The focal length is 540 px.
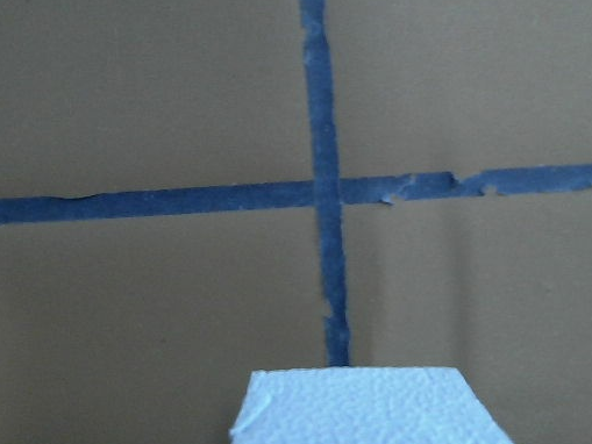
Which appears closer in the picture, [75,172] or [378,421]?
[378,421]

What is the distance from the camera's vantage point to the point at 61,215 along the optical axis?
208 millimetres

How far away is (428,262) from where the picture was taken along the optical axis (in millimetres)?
203

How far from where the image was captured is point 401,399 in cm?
14.2

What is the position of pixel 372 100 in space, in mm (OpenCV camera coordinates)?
(29, -46, 201)

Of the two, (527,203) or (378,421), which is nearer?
(378,421)

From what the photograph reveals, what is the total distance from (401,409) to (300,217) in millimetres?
87

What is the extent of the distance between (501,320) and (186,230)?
12.5 cm

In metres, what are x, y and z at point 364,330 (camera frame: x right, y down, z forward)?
(0.026, 0.042, 0.206)

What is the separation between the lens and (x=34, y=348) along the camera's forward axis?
211 millimetres

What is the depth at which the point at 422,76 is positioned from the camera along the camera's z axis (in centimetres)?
20.0

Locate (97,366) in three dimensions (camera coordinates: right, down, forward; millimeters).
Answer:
(-77, 56, 211)

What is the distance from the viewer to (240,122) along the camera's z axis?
20.4 centimetres

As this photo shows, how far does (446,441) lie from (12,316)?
0.169 meters

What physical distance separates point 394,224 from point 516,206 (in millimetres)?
47

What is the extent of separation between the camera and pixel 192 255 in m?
0.207

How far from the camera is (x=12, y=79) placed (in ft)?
0.676

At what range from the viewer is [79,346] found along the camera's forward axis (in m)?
0.211

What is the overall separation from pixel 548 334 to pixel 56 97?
20.8 centimetres

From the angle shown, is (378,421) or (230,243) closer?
(378,421)
